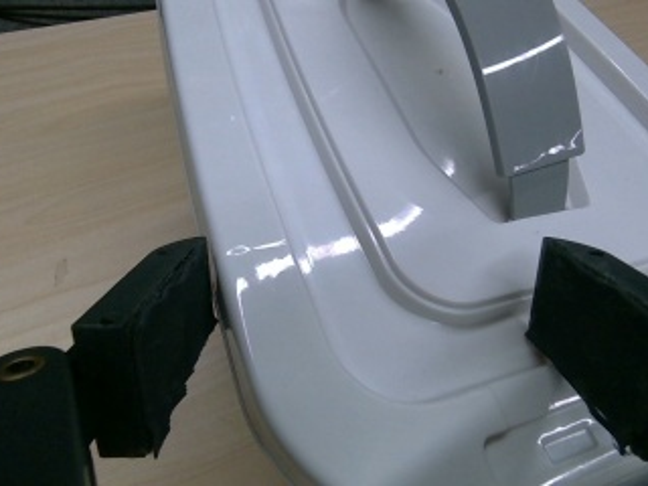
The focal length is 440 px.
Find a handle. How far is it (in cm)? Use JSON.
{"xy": [523, 92], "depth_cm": 12.3}
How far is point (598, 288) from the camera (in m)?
0.08
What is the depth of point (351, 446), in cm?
8.2
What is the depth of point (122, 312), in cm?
6.7
